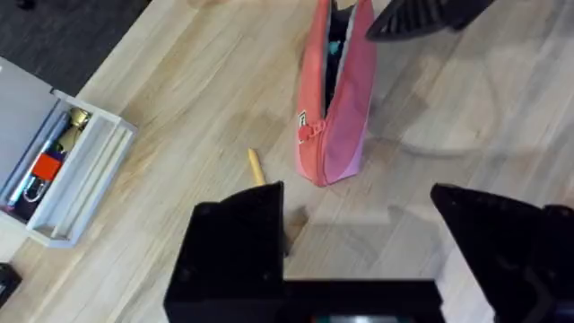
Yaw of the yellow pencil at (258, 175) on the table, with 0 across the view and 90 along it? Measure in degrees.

72 degrees

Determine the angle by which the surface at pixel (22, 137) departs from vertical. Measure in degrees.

4 degrees

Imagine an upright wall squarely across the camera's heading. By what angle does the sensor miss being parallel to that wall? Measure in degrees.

72 degrees

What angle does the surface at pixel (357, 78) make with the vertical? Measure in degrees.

45 degrees

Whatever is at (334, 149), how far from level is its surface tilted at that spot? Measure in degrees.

65 degrees

